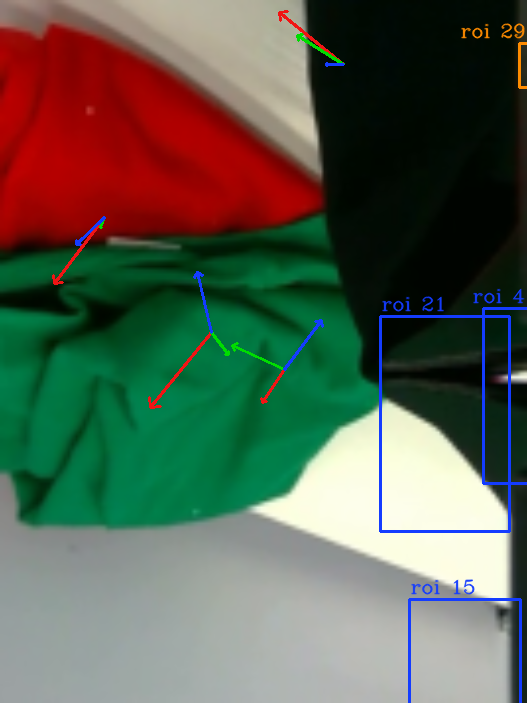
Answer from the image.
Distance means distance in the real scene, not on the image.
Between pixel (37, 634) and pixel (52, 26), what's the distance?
~32.4 cm.
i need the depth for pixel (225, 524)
~51.3 cm.
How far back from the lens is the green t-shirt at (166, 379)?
~26.7 cm.
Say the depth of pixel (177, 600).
~46.0 cm.
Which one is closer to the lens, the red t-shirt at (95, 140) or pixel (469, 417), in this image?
Pixel (469, 417).
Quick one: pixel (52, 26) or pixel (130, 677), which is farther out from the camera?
Pixel (130, 677).
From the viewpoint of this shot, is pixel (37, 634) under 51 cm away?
Yep.
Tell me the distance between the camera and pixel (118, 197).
~26.5 cm.
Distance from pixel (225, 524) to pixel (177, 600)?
~7.2 cm.
